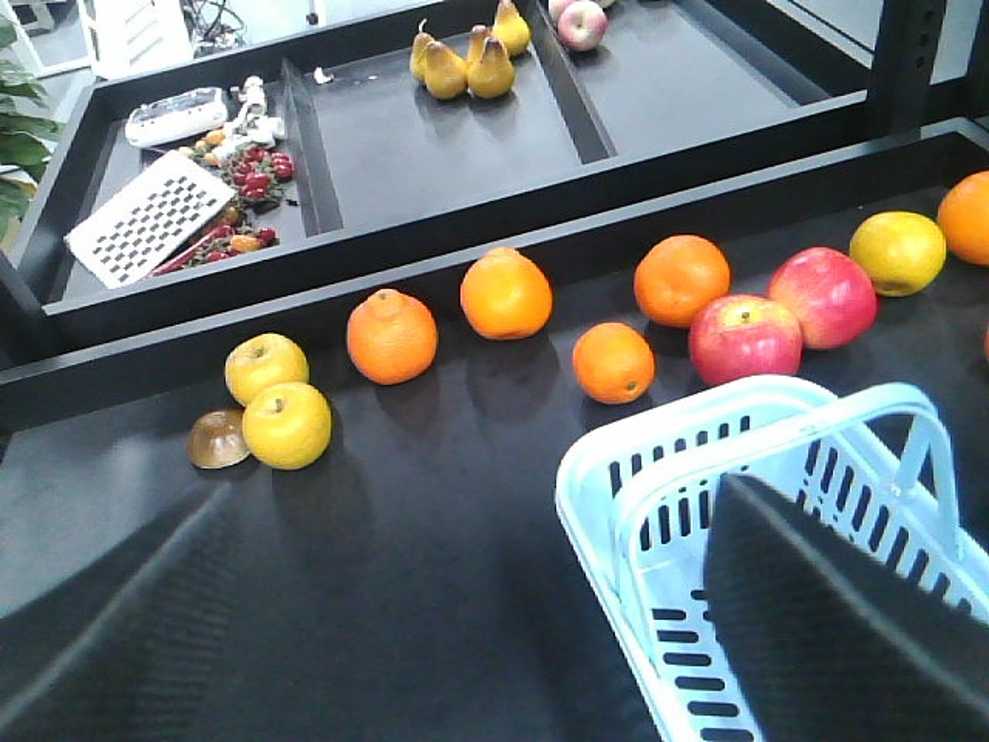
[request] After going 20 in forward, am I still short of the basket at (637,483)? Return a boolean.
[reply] False
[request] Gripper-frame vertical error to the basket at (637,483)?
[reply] Down by 4.9 in
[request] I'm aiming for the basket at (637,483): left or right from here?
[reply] Right
